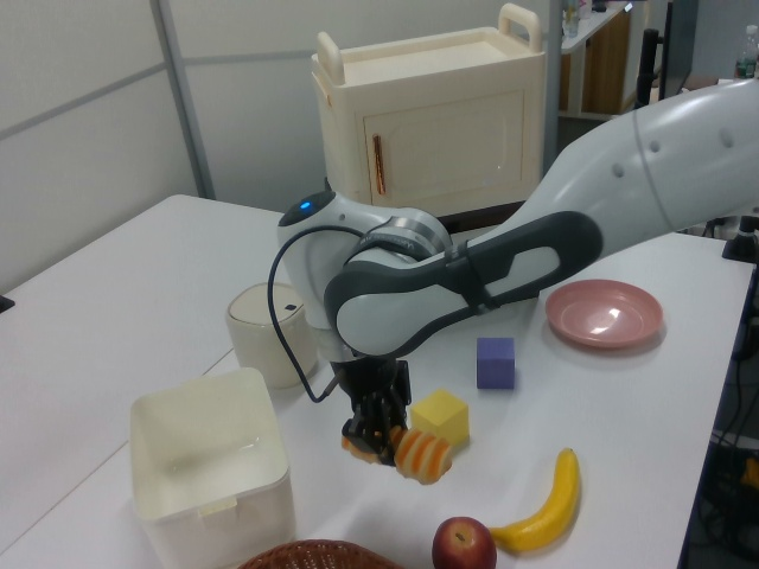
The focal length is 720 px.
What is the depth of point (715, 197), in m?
0.571
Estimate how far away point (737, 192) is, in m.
0.568
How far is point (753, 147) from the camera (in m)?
0.547
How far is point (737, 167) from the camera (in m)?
0.554
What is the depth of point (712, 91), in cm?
57.4
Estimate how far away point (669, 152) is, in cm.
56.8
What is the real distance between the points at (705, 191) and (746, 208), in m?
0.057
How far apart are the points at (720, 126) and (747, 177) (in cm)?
4.5
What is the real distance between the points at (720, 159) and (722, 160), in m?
0.002
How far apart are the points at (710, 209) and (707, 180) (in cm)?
3.0
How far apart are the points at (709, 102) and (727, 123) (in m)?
0.025
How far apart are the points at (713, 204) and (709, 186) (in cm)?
1.9
